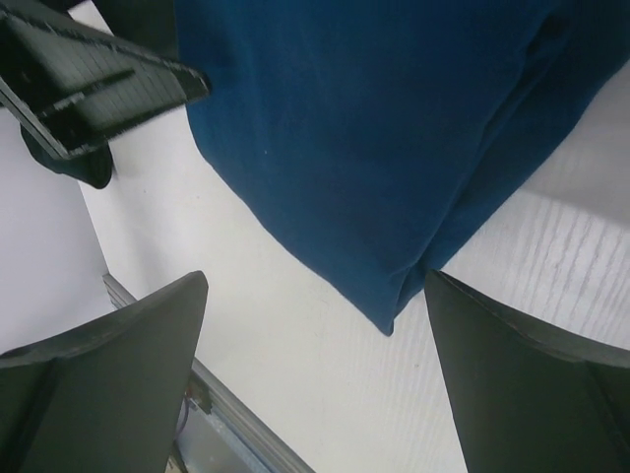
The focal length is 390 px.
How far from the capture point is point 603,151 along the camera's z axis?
151 mm

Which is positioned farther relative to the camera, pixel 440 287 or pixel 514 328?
pixel 440 287

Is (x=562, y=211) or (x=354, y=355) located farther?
(x=354, y=355)

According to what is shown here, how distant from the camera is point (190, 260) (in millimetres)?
458

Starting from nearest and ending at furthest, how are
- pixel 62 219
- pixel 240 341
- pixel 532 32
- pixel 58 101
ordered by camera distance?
pixel 532 32, pixel 58 101, pixel 240 341, pixel 62 219

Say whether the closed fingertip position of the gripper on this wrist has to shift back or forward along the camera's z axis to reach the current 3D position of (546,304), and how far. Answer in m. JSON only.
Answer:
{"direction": "forward", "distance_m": 0.039}

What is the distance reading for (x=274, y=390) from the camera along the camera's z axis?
17.17 inches

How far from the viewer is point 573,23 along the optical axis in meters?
0.13

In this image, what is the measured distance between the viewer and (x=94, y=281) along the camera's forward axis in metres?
0.83

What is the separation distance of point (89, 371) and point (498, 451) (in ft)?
0.31

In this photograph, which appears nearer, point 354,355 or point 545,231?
point 545,231

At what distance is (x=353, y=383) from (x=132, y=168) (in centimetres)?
37.2

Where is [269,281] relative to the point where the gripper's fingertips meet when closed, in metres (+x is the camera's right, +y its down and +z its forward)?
(-0.050, 0.028, 0.204)

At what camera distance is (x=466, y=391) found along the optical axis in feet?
0.37

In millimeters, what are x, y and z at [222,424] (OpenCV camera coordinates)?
(-167, 314, 609)

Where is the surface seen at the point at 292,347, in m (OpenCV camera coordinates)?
(-0.032, 0.113, 0.370)

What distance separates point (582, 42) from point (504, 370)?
0.12 metres

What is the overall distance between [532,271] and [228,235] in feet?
0.89

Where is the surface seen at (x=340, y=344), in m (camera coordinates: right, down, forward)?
(0.012, 0.094, 0.316)

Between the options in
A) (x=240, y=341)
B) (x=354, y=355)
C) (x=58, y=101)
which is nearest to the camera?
(x=58, y=101)

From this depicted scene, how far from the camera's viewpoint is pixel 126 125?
203mm

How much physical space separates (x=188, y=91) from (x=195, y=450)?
0.85 metres

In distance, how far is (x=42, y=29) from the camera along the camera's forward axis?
174 mm

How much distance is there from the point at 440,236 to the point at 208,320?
0.38 meters

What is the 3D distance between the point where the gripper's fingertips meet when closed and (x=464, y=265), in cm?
9.9

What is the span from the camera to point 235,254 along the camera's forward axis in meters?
0.38

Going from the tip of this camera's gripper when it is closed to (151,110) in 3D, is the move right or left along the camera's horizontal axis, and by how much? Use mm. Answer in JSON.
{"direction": "left", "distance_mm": 92}
